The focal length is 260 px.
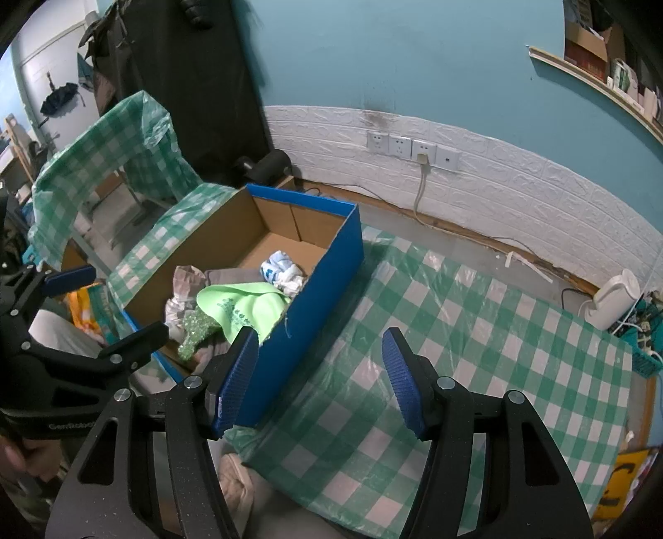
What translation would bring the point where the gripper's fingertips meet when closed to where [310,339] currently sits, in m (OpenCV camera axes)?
(-0.014, 0.056, 0.198)

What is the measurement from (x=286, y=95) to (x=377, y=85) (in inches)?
15.77

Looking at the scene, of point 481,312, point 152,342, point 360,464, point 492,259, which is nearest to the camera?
point 152,342

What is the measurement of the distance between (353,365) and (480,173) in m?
0.745

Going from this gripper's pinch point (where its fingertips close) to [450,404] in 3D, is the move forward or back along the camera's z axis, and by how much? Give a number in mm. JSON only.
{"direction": "back", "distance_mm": 65}

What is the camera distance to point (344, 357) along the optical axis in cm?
31.1

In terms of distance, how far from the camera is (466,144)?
63.7 centimetres

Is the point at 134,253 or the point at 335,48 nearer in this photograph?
the point at 134,253

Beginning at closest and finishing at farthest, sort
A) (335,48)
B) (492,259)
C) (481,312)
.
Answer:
(481,312), (335,48), (492,259)

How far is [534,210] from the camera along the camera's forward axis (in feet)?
2.025

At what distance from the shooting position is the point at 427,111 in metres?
0.634

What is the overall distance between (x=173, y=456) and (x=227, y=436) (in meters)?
0.291

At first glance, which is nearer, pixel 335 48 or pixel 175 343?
pixel 175 343

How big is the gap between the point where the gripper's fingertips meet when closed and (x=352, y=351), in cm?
20.3

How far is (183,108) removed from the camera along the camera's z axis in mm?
677

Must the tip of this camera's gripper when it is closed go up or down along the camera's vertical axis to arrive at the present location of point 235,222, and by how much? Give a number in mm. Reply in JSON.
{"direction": "up", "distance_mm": 119}

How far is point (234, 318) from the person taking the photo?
30.3 centimetres

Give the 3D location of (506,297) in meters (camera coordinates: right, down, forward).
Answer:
(0.288, 0.045, 0.320)

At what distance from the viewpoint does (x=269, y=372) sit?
25.5cm

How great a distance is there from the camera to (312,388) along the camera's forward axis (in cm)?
29.0

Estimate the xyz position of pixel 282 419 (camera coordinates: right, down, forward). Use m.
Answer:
(-0.047, 0.184, 0.270)

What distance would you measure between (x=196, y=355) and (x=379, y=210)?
0.933 meters

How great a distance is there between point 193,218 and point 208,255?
0.799 ft

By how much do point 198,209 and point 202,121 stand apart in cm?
45.3

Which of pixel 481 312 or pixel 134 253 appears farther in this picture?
pixel 134 253

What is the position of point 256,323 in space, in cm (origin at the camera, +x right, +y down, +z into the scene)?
(-8.1, 6.8, 30.8)

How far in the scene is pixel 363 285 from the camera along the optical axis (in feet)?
1.227
